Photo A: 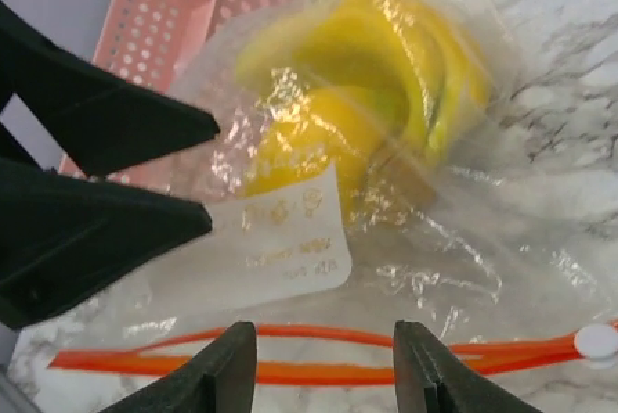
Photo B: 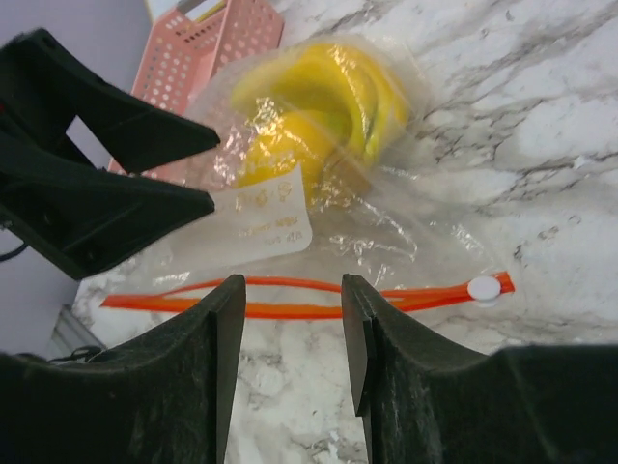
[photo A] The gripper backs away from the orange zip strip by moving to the left.
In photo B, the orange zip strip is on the right.
